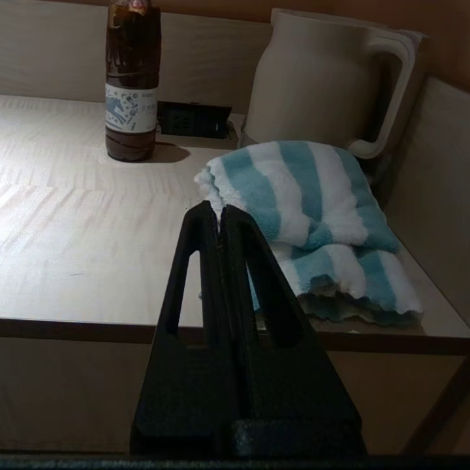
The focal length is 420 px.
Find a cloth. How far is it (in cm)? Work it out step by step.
Pixel: (292, 181)
Edge pixels: (249, 146), (412, 323)
Size in pixels = √((412 - 249)² + (323 - 146)²) = 241 px
Real size ≈ 21.7 cm
Depth = focal length · real size / size in pixels = 420 · 21.7 / 241 = 37.8 cm
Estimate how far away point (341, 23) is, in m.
0.402
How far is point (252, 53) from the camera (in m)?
0.686
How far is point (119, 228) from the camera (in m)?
0.403
